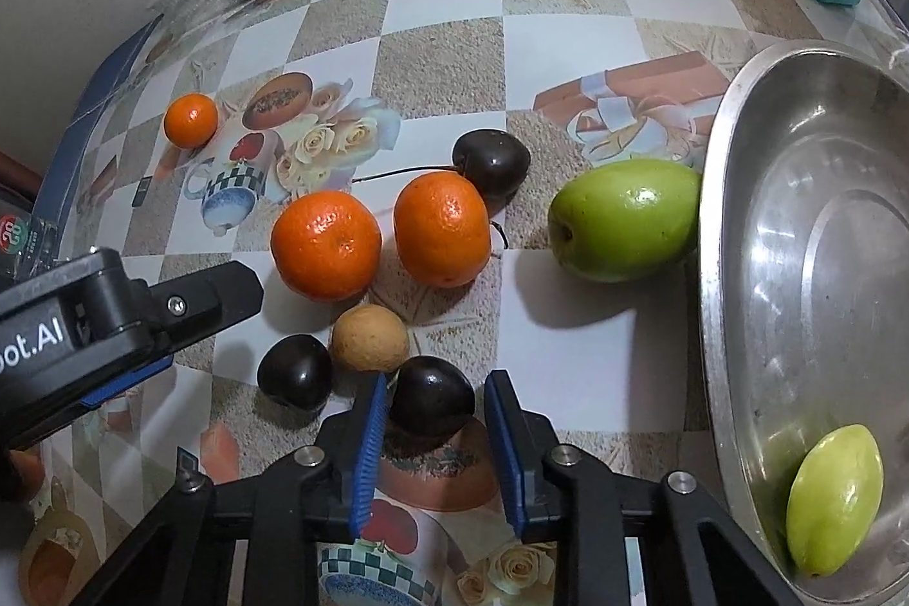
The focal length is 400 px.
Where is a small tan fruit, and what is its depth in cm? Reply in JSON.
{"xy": [370, 336], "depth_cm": 12.5}
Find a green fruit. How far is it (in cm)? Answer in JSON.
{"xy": [624, 220], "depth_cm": 9.7}
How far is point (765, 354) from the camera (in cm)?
9.9
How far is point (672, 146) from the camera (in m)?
0.126
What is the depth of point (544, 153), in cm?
14.3
